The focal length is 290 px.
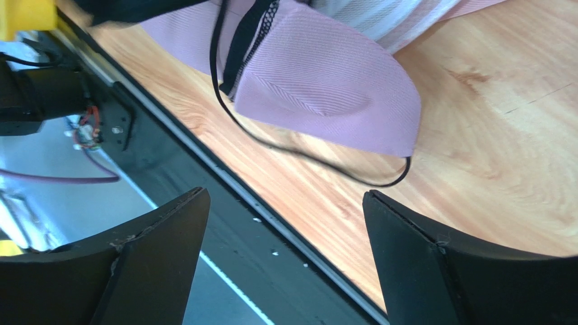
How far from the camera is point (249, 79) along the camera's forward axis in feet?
0.573

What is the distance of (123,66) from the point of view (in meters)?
0.354

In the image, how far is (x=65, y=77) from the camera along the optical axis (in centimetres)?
36.1

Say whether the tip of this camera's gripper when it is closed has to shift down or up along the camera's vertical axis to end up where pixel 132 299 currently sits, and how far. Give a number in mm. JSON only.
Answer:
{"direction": "down", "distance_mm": 21}

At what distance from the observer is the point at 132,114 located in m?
0.369

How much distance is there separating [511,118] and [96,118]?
18.27 inches

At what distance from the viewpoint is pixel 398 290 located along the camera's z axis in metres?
0.105

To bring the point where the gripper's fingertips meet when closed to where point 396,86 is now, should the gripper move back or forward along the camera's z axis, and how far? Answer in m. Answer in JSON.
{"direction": "forward", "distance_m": 0.019}

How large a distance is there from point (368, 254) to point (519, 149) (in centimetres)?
14.8

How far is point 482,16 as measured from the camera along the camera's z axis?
174 millimetres

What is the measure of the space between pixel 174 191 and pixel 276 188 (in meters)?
0.159

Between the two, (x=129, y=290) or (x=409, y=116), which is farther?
(x=409, y=116)

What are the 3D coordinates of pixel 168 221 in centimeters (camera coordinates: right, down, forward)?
(-4.2, 2.1, 10.4)

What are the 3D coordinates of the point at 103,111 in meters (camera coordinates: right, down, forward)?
(-0.246, -0.068, 0.391)

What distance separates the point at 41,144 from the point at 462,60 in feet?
2.230

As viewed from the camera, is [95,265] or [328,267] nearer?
[95,265]

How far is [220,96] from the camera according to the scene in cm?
29.4

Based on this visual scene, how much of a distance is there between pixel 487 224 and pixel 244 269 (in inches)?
10.56

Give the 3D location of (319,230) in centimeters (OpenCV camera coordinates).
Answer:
(3.5, 6.9, 29.1)

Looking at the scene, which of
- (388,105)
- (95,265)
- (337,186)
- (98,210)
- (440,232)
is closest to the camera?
(95,265)

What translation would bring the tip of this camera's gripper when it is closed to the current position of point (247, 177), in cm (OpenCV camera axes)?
(-4.0, 0.0, 16.6)

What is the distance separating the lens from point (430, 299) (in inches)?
3.17

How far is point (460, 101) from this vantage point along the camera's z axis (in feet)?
0.638

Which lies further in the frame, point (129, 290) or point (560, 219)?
point (560, 219)

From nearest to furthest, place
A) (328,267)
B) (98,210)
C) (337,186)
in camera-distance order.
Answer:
(337,186) → (328,267) → (98,210)

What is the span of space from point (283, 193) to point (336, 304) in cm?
13.4

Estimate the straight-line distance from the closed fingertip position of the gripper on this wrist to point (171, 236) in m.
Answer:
0.061
